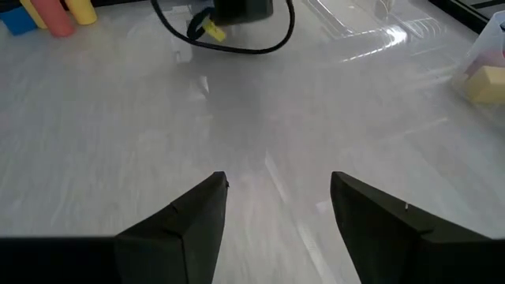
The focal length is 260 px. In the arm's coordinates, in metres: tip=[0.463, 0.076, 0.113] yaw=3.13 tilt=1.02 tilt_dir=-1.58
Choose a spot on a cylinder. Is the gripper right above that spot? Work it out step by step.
Cylinder: at (65, 30)
Going straight down, the gripper lands at: (265, 253)
Gap right in the picture ≈ -0.264 m
Gap up in the picture ≈ 0.277 m
Picture right, in the arm's axes = (cos(yaw), sin(yaw)) = (cos(3.13), sin(3.13)) = (-1.000, 0.012)
Picture up, in the arm's axes = (-sin(yaw), cos(yaw)) = (-0.012, -1.000)
Move = gap right × picture right + gap up × picture up = -0.264 × (-1.000, 0.012) + 0.277 × (-0.012, -1.000) = (0.261, -0.280) m
New position = tip + move = (0.463, 0.076) + (0.261, -0.280) = (0.724, -0.204) m
Distance to move = √(0.261² + (-0.280)²) = 0.383 m
Lined up (within 0.02 m)? 0.383 ≥ 0.02, so no
